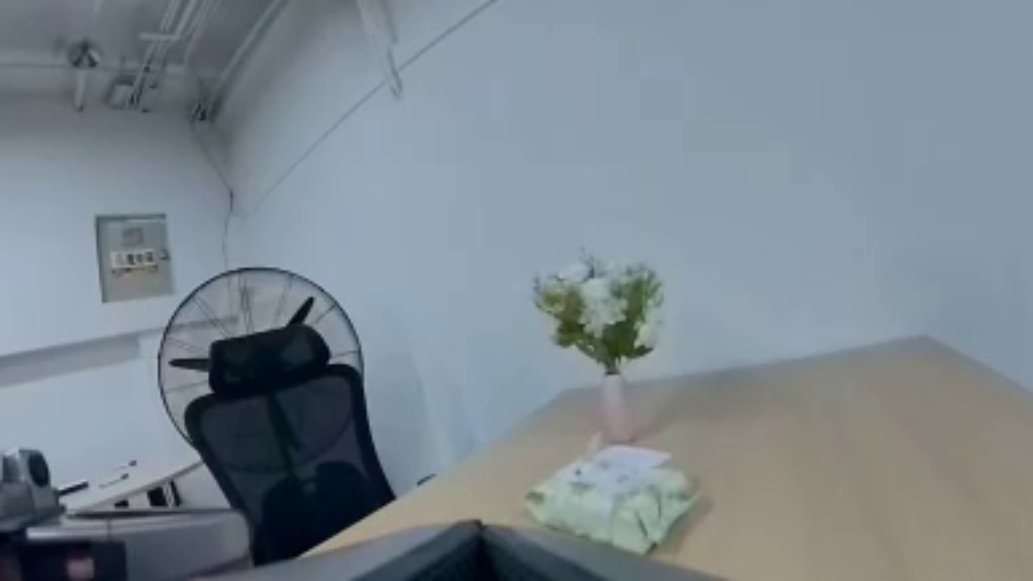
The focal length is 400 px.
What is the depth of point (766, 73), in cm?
80.5
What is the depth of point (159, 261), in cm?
209.6
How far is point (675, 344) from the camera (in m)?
1.06
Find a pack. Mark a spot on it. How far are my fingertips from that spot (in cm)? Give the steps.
Where the fingertips would meet: at (472, 524), depth ≈ 10.7 cm
Pack: at (611, 502), depth ≈ 39.3 cm
Ahead = object depth − fingertip depth = 39.3 − 10.7 = 28.6 cm
Right of the fingertips ≈ 12.6 cm
Down from the fingertips ≈ 12.2 cm
Distance = √(ahead² + right² + down²) = √(28.6² + 12.6² + 12.2²) = 33.5 cm
